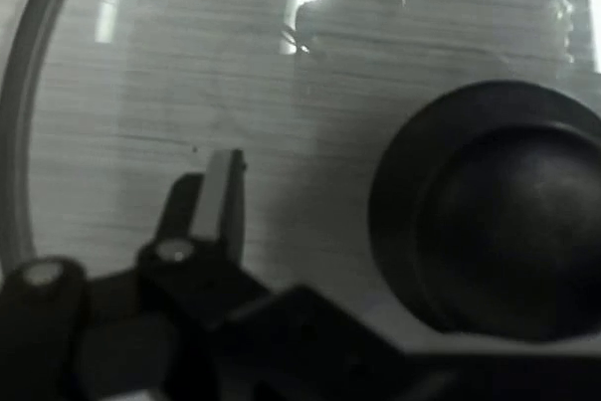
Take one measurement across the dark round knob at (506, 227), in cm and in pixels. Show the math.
Actual size ≈ 5.3 cm
Edges: (491, 83), (518, 338)
Size in the image = √((518 - 491)² + (338 - 83)²) = 256 px
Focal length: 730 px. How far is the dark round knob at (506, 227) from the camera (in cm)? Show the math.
Depth = focal length × actual size / size in the image = 730 × 5.3 / 256 = 15.1 cm
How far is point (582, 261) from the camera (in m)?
0.139
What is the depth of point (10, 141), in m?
0.195
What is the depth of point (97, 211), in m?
0.198
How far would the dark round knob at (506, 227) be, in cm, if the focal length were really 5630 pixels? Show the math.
Depth = focal length × actual size / size in the image = 5630 × 5.3 / 256 = 116.6 cm
